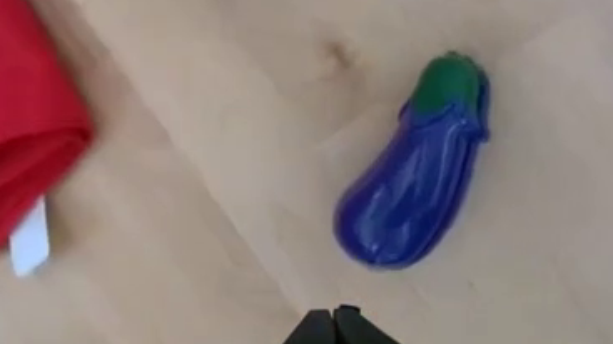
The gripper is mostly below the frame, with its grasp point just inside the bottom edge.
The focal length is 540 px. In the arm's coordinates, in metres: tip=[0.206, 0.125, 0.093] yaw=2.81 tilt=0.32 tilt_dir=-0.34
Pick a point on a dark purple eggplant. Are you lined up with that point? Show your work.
Dark purple eggplant: pixel (416, 186)
Where the gripper would land: (378, 222)
Gap right in the image ≈ 0.011 m
Gap up in the image ≈ 0.012 m
Image right, in the arm's axes = (cos(yaw), sin(yaw)) = (cos(2.81), sin(2.81)) = (-0.946, 0.326)
Image up, in the arm's axes = (-sin(yaw), cos(yaw)) = (-0.326, -0.946)
Move = gap right × image right + gap up × image up = 0.011 × (-0.946, 0.326) + 0.012 × (-0.326, -0.946) = (-0.014, -0.008) m
New position = tip + move = (0.206, 0.125) + (-0.014, -0.008) = (0.192, 0.117) m
Distance to move = √((-0.014)² + (-0.008)²) = 0.016 m
Lined up (within 0.02 m)? 0.016 < 0.02, so yes
